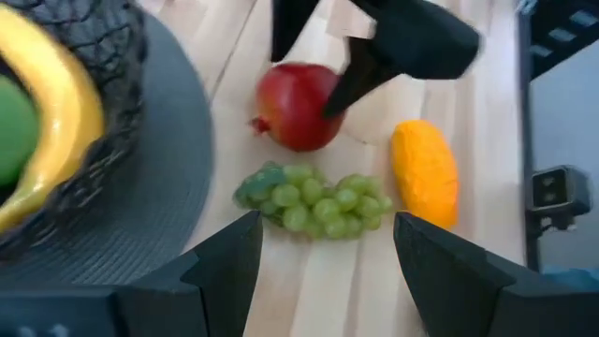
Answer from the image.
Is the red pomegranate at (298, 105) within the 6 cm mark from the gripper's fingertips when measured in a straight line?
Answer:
No.
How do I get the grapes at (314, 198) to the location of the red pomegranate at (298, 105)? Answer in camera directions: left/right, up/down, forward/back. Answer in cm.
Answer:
1.2 cm left, then 7.4 cm up, then 0.4 cm forward.
